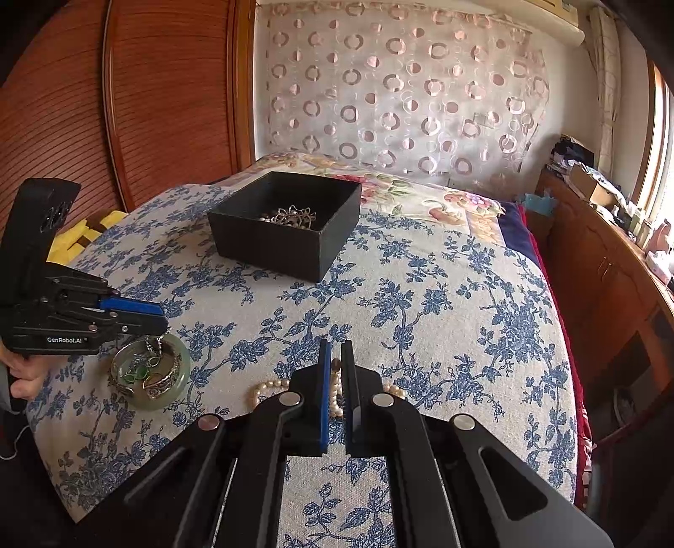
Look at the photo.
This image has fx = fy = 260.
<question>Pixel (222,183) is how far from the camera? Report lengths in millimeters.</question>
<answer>1051 millimeters from the camera.</answer>
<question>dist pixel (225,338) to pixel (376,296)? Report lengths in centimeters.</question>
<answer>~13.7 centimeters</answer>
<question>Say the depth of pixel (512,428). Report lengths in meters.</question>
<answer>Looks like 0.137 meters.</answer>
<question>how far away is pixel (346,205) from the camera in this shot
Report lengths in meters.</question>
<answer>Close to 0.252 meters.</answer>
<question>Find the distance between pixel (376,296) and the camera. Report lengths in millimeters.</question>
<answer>236 millimeters from the camera.</answer>
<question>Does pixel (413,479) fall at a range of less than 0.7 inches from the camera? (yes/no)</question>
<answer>no</answer>
